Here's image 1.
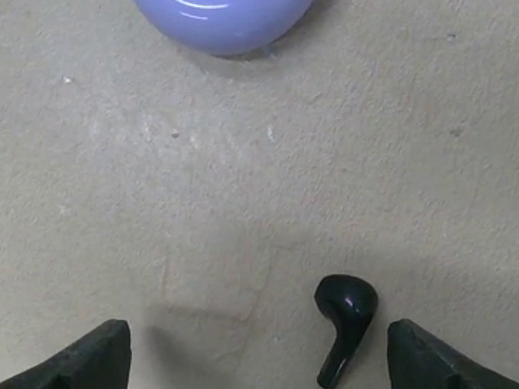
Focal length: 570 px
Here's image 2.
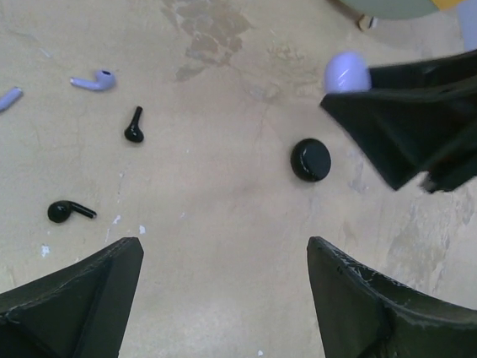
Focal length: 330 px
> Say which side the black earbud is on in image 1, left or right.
Right.
